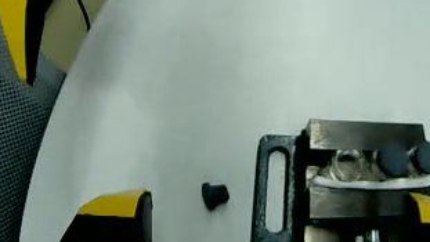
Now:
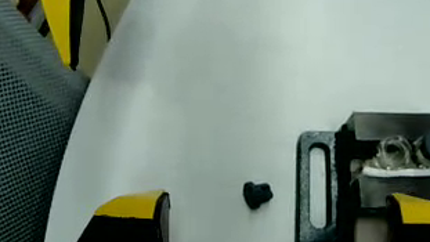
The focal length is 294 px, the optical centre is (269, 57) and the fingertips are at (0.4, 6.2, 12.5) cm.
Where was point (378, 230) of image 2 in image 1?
[328, 239]
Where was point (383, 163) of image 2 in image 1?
[337, 174]
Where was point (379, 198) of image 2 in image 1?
[331, 208]
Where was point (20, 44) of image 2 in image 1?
out of view
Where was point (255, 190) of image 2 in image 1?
[212, 191]
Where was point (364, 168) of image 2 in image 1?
[316, 177]
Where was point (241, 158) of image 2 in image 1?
[206, 159]
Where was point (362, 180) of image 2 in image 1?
[313, 189]
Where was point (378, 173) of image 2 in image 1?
[330, 183]
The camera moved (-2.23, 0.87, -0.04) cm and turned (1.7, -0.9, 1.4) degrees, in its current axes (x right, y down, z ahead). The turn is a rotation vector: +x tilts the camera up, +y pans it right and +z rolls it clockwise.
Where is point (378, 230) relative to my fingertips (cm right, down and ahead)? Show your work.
Same point in image 1: (328, 239)
Lens distortion: too large to triangulate
Depth ≈ 14.0 cm
Right of the camera ≈ 6.3 cm
Down from the camera ≈ 10.0 cm
From the fingertips = (right, down, depth) - fingertips = (6.3, 10.0, 14.0) - (0.4, 6.2, 12.5) = (5.9, 3.8, 1.5) cm
Between the fingers? no
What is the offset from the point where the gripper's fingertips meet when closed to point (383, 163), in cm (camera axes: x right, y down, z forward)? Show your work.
Same point in image 1: (337, 174)
Lens distortion: too large to triangulate
Depth ≈ 14.6 cm
Right of the camera ≈ 6.3 cm
Down from the camera ≈ 5.9 cm
From the fingertips = (right, down, depth) - fingertips = (6.3, 5.9, 14.6) - (0.4, 6.2, 12.5) = (5.9, -0.3, 2.1) cm
Between the fingers? no
